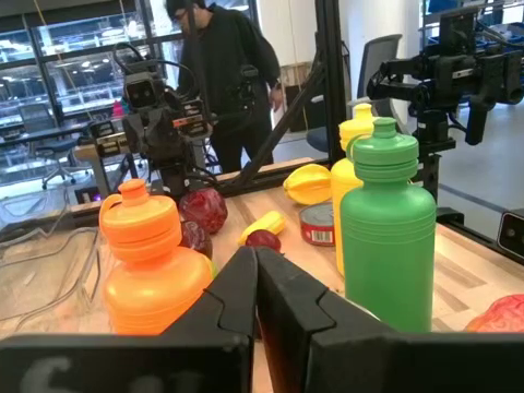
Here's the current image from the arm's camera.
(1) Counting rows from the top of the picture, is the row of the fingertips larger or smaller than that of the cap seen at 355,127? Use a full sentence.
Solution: The row number is larger for the fingertips.
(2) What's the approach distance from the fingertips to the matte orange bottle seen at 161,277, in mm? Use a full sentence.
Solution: The fingertips would draw even with the matte orange bottle seen at 161,277 after a forward move of 94 millimeters.
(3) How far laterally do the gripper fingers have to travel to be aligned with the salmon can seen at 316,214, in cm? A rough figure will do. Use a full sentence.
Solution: Laterally, the salmon can seen at 316,214 lies away from the gripper tips by 12 centimeters to the right.
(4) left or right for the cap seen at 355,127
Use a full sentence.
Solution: Aligning the TCP with the cap seen at 355,127 requires a shift to the right.
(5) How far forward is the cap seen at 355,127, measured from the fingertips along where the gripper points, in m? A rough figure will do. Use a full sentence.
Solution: Looking down the gripper's axis, the fingertips are behind the cap seen at 355,127 by 0.26 meters.
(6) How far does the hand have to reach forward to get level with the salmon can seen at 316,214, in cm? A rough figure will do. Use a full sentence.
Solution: The forward offset of the salmon can seen at 316,214 from the gripper's fingertips along the gripper's axis is 39 centimeters.
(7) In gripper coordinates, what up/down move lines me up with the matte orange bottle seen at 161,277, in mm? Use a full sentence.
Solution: For the arm to point straight at the matte orange bottle seen at 161,277, its up/down shift in the end effector's frame is 66 millimeters down.
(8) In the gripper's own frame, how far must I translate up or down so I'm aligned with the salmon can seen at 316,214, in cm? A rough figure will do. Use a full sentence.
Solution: The up/down move of the end effector in its own frame that lines it up with the salmon can seen at 316,214 is 15 centimeters down.
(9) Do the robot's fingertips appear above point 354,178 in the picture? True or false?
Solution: False.
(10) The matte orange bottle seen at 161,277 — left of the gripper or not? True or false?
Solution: true
